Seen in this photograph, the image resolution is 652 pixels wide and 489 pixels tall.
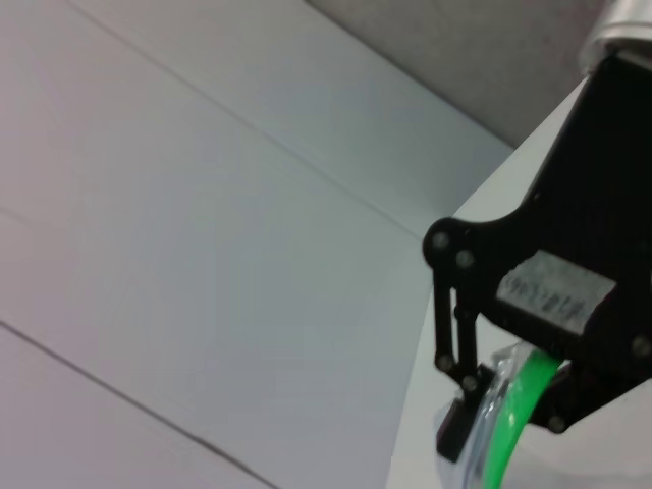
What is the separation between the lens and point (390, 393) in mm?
585

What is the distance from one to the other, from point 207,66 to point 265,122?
0.096 meters

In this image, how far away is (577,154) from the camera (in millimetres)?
181

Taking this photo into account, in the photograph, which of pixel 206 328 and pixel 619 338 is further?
pixel 206 328

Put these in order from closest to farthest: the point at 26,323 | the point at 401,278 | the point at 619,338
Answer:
1. the point at 619,338
2. the point at 26,323
3. the point at 401,278

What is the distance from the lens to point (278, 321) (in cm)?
57.1

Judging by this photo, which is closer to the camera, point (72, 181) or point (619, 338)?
point (619, 338)

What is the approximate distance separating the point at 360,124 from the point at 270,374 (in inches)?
15.73

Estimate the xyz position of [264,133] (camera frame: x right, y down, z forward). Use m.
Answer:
(-0.063, -0.130, 0.712)

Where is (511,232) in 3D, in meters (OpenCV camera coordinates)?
(0.057, -0.004, 0.183)

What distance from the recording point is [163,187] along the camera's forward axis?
1.959ft

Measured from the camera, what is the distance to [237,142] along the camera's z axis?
0.681 metres

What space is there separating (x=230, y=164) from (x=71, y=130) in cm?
15.7

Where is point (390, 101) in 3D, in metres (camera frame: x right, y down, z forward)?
(0.101, -0.206, 0.876)

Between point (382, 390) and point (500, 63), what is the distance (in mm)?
537

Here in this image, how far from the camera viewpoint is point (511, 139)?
0.954 meters

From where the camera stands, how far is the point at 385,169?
0.789m

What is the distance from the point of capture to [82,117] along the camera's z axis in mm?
600

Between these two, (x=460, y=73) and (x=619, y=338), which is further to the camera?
(x=460, y=73)

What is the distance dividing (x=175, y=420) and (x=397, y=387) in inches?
8.62

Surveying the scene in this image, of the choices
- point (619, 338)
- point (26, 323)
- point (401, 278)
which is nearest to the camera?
point (619, 338)

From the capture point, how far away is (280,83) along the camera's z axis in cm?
78.3

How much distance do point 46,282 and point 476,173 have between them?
59.9 centimetres
